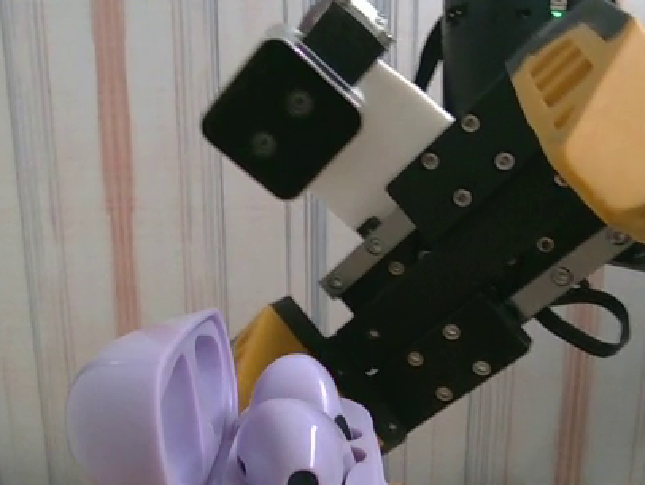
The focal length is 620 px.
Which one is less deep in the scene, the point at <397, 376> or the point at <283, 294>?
The point at <397, 376>
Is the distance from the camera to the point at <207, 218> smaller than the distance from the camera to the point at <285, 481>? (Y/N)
N
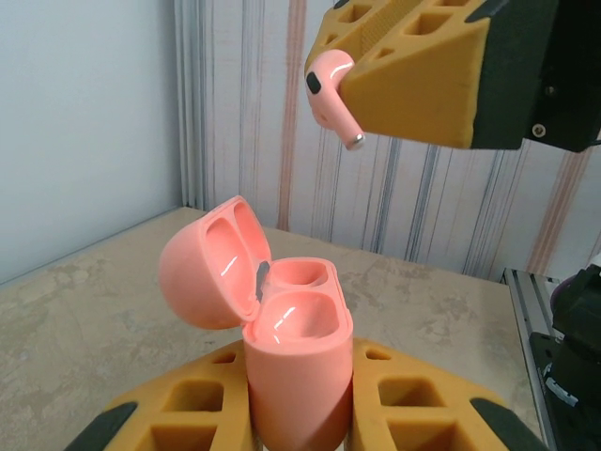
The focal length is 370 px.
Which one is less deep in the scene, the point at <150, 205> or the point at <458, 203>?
The point at <458, 203>
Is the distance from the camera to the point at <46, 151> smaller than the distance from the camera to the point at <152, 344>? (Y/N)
N
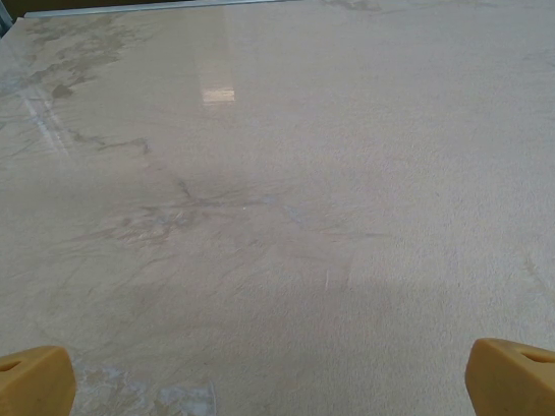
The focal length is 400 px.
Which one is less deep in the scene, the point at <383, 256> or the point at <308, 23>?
The point at <383, 256>
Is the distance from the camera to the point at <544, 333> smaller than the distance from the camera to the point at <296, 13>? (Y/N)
Y
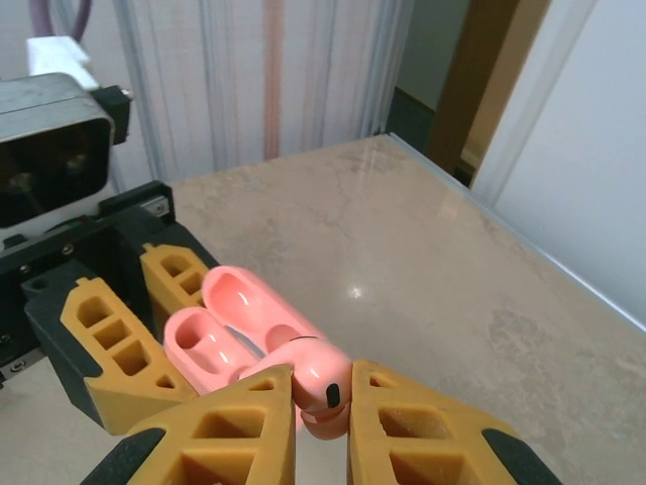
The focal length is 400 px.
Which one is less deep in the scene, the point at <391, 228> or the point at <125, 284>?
The point at <125, 284>
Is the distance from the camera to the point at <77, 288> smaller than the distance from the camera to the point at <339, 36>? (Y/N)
Y
